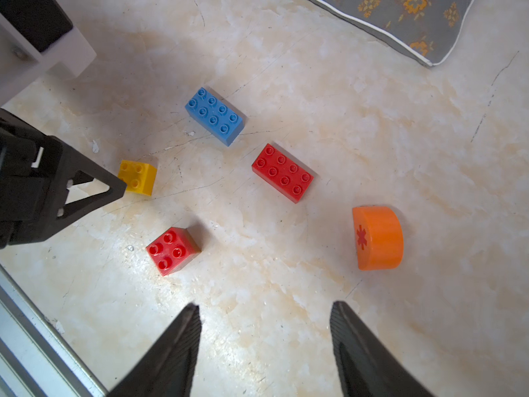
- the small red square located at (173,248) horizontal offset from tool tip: 86 mm to the left
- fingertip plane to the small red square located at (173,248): 105 mm
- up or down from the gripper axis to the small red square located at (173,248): down
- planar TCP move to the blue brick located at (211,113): 63 mm to the left and 51 mm up
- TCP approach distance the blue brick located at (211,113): 211 mm
